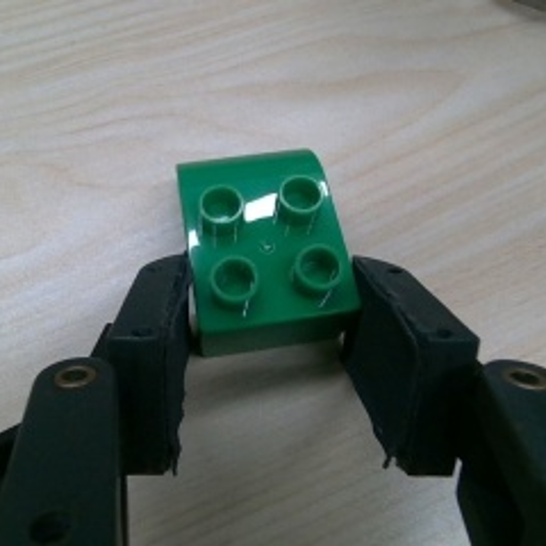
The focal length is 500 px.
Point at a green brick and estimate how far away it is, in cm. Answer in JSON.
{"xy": [276, 294], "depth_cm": 8.7}
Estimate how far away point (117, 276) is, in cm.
11.8
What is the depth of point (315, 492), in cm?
9.8
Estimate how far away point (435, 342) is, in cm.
6.9
